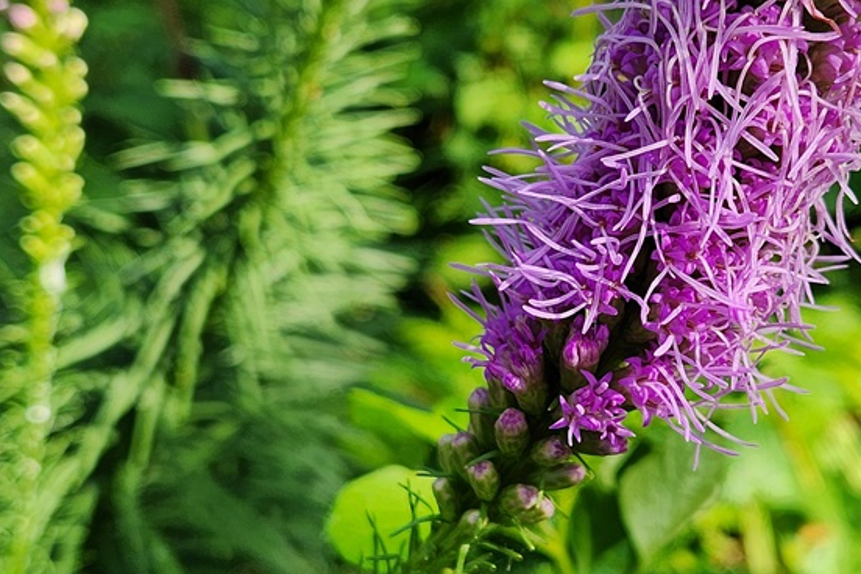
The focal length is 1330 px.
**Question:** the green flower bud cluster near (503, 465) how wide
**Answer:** Approx. 17 mm.

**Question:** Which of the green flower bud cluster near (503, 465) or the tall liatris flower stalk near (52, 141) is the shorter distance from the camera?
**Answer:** The green flower bud cluster.

